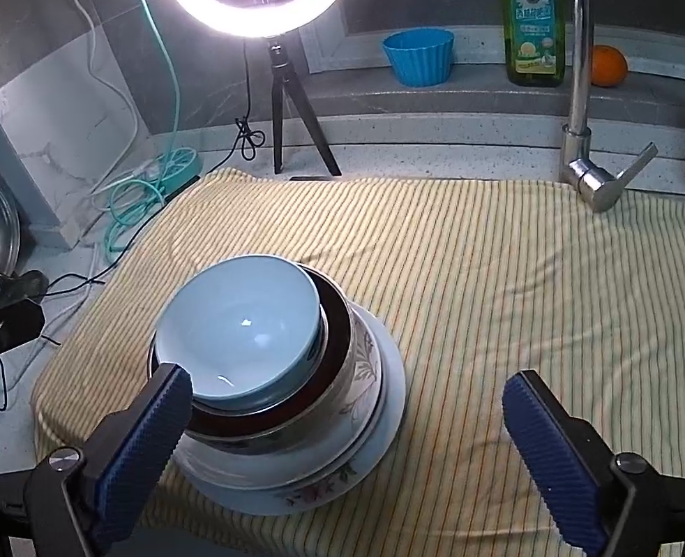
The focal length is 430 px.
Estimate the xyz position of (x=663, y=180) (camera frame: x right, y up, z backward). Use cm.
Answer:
(43.6, 12.7, -45.6)

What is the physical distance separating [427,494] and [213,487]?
15.0cm

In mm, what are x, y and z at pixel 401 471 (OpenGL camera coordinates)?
(42, -139, -287)

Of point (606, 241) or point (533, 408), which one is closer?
point (533, 408)

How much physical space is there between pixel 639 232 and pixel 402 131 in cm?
38.0

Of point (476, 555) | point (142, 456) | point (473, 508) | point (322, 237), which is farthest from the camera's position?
point (322, 237)

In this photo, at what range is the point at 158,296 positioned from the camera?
1.554 ft

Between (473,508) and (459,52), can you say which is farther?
(459,52)

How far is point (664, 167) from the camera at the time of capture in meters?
0.470

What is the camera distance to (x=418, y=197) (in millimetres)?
490

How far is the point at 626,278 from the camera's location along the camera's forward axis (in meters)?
0.342

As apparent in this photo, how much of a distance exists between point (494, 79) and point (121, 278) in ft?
1.961

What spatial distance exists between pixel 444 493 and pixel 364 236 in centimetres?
27.8

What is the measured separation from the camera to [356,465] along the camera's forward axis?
0.270 m

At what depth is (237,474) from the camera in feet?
0.826

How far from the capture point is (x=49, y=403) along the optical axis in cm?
39.7

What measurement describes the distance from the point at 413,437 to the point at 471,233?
22.1 centimetres

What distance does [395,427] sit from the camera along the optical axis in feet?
0.935

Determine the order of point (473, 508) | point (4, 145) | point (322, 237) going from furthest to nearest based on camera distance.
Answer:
point (4, 145) → point (322, 237) → point (473, 508)

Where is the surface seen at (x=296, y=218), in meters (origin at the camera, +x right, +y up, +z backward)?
(-0.055, 0.072, -0.511)

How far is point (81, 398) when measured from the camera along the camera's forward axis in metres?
0.395

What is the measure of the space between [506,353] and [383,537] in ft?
0.569

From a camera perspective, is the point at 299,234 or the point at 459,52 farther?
the point at 459,52
